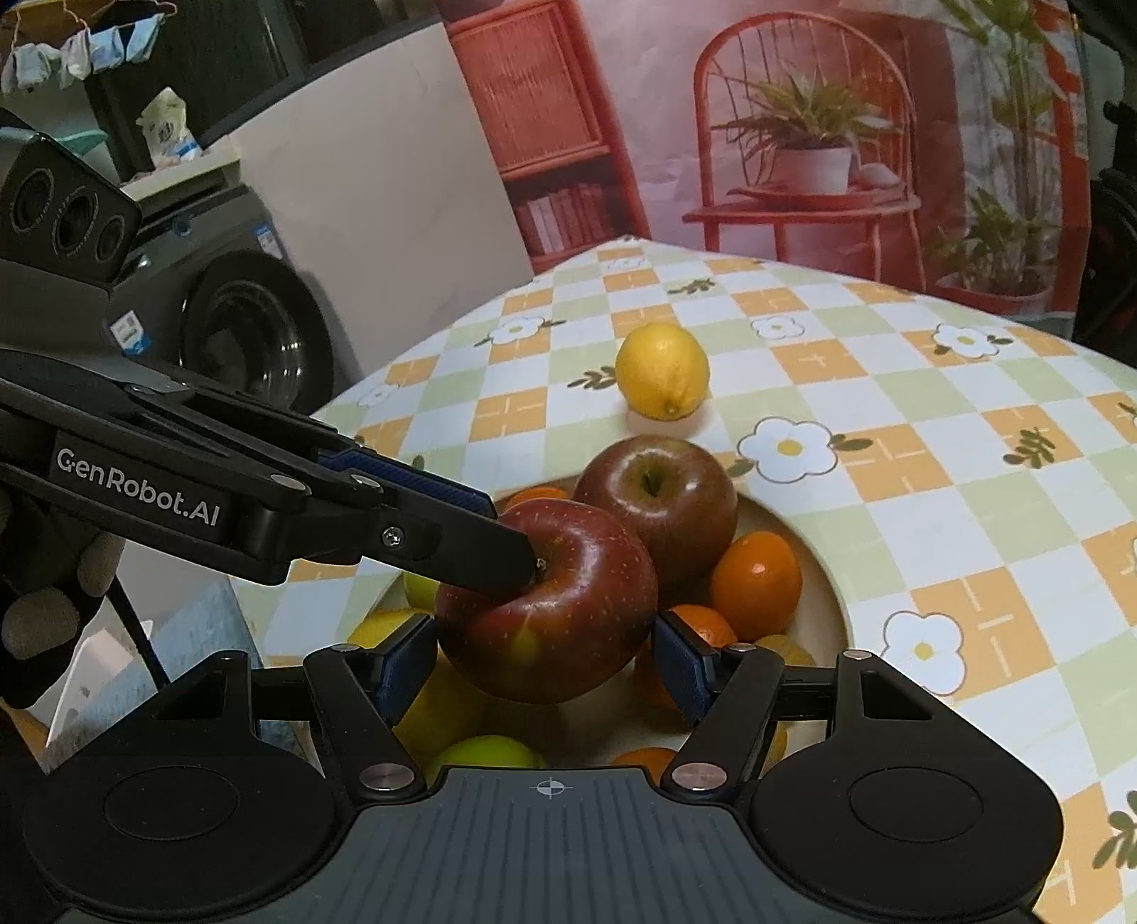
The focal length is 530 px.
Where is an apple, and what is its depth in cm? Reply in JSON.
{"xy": [546, 646], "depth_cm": 12.2}
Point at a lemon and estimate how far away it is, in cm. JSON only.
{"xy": [661, 364], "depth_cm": 28.6}
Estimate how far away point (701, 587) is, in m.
0.200
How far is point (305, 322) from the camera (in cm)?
115.8
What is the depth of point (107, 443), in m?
0.068
